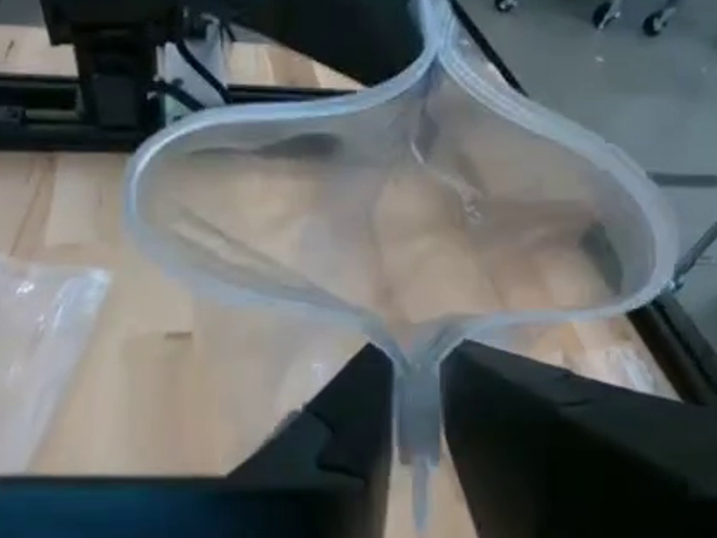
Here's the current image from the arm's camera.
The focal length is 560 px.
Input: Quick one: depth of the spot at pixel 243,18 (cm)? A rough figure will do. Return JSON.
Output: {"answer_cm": 13}
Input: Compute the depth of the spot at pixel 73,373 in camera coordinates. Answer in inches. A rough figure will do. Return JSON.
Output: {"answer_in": 12}
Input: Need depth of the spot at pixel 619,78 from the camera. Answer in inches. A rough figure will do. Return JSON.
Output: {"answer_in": 101}
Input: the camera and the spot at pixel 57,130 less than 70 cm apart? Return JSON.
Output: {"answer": true}
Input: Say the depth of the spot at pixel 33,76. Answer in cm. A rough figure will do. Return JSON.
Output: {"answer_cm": 44}
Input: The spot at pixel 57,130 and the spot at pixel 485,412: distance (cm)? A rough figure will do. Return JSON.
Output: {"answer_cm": 43}
